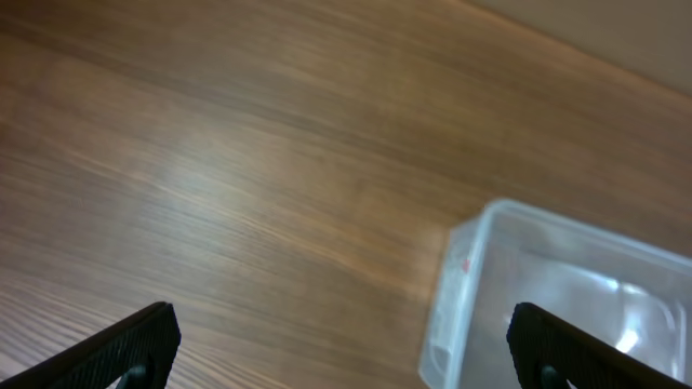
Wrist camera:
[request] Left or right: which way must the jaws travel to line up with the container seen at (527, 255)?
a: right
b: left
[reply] a: right
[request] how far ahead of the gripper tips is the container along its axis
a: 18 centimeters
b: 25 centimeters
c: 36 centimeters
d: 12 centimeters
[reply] b: 25 centimeters
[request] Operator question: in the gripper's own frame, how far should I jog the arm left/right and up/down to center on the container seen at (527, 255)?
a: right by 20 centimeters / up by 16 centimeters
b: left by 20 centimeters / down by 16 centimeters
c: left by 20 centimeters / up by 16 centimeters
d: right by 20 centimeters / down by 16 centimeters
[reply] d: right by 20 centimeters / down by 16 centimeters
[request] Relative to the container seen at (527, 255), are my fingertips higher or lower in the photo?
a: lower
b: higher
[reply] a: lower
